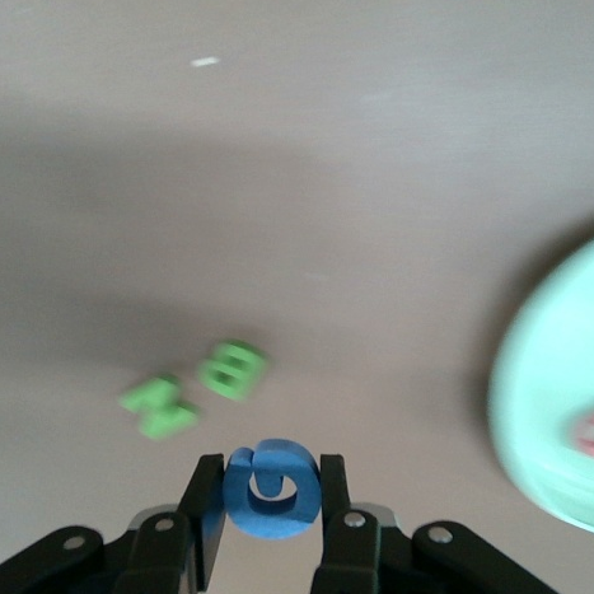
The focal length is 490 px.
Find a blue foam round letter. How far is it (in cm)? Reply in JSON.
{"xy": [279, 458], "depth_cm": 14.7}
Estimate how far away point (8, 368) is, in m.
0.27
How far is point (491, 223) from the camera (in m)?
0.25
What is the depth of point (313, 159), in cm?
24.2
